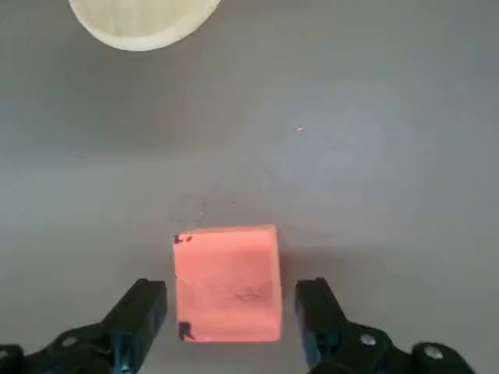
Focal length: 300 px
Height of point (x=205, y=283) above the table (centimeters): 6.6
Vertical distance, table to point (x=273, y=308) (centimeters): 6.4
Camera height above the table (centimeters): 22.8
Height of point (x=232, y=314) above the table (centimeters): 6.5
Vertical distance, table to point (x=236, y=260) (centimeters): 6.6
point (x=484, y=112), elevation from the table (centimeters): 0.0
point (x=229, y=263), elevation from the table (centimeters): 6.6
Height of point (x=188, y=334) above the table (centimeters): 6.5
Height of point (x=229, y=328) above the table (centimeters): 6.5
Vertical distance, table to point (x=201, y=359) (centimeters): 0.0
